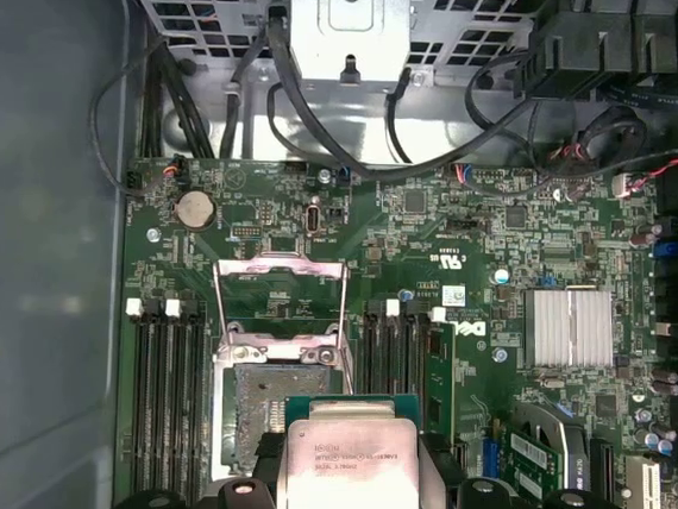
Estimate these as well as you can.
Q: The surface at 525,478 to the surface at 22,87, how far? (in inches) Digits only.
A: 10.4
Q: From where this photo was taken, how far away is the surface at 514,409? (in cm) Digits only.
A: 23.9
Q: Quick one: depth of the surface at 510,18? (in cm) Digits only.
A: 23.8
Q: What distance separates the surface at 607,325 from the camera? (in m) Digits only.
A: 0.260
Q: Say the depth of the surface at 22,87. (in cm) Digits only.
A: 16.7
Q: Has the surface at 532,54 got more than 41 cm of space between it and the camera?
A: No
